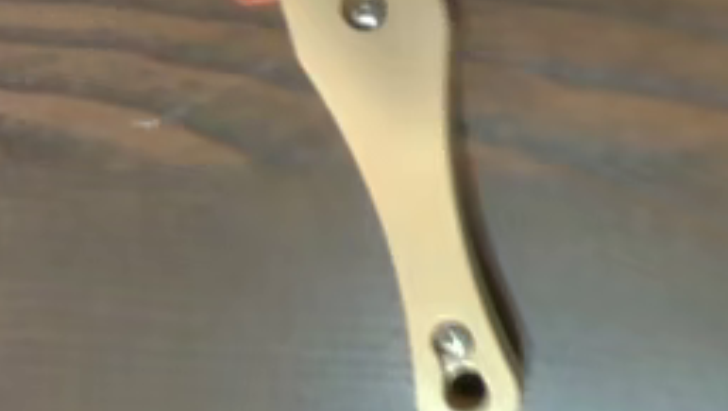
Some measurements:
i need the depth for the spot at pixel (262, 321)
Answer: Around 24.1 centimetres
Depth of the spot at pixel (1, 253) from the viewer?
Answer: Around 25.3 centimetres
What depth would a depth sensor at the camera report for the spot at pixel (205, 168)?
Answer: Around 23.9 centimetres
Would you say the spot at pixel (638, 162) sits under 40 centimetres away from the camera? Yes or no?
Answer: Yes
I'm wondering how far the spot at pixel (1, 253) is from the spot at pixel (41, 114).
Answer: Around 3.7 centimetres
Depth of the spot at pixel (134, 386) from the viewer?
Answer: Around 25.0 centimetres
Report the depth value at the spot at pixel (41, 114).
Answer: Around 24.6 centimetres
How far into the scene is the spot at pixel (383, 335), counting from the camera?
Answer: Around 23.5 centimetres
